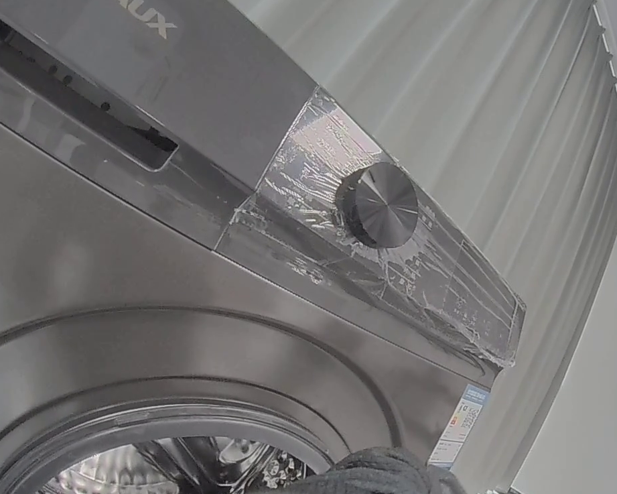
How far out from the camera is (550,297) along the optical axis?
1.53 m

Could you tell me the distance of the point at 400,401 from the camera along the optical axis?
11.61 inches

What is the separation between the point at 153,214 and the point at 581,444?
261.2cm

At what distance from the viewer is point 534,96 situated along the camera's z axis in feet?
3.86

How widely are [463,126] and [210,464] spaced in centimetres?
110.7

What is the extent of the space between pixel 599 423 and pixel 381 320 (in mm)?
2440

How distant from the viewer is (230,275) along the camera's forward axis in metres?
0.21

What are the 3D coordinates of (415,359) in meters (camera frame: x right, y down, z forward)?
(0.093, 0.102, 0.292)

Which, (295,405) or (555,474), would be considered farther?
(555,474)

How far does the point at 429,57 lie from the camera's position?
35.30 inches

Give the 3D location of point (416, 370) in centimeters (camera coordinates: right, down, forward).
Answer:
(9.6, 11.4, 29.6)

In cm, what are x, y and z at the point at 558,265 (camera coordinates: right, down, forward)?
(130.4, 7.2, 152.1)

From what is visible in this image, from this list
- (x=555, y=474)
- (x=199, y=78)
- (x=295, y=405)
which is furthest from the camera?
(x=555, y=474)

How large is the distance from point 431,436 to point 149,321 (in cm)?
30.4

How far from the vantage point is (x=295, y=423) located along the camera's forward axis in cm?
25.3

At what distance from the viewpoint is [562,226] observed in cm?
146.9

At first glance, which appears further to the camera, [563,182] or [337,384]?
[563,182]

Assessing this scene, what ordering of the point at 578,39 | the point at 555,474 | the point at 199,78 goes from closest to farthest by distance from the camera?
the point at 199,78, the point at 578,39, the point at 555,474

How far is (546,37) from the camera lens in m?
1.16

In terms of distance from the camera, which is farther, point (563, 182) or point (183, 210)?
point (563, 182)

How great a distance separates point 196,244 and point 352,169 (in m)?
0.11

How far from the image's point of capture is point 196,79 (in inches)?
6.99

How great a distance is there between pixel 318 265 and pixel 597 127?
7.351 ft
